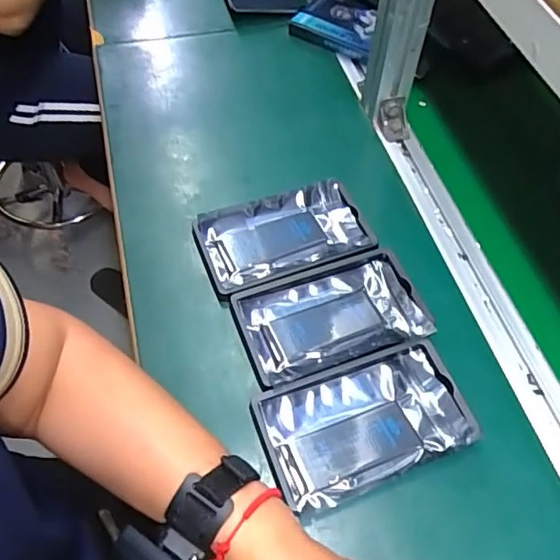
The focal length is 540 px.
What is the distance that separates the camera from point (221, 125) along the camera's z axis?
619mm

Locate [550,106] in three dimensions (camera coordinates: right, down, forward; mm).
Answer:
(363, -232, 717)

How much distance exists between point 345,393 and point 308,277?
0.114 m

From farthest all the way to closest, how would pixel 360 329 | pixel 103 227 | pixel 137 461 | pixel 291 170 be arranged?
1. pixel 103 227
2. pixel 291 170
3. pixel 360 329
4. pixel 137 461

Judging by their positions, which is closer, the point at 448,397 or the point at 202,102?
the point at 448,397

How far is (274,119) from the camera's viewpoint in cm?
63.3

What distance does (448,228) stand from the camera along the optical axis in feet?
1.778

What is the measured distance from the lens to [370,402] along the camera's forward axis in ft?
1.409

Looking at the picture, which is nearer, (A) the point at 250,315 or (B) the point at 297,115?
(A) the point at 250,315

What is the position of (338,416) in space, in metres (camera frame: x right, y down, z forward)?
(0.046, 0.108, 0.422)

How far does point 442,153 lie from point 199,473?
50.6 centimetres

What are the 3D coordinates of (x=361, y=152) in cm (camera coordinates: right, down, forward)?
(9.1, -14.0, 59.7)

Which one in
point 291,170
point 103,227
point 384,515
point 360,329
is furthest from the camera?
point 103,227

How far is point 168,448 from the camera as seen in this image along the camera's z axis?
34.8 centimetres

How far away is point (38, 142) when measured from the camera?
0.984m

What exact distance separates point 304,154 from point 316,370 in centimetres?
27.1

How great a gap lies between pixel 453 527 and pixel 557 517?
0.254 feet

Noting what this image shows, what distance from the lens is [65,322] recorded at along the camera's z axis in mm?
375

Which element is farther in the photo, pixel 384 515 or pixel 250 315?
pixel 250 315

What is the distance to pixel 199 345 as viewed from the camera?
45.1 cm

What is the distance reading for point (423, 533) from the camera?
385 millimetres

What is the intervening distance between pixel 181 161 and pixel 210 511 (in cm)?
36.3

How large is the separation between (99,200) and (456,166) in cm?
91.1
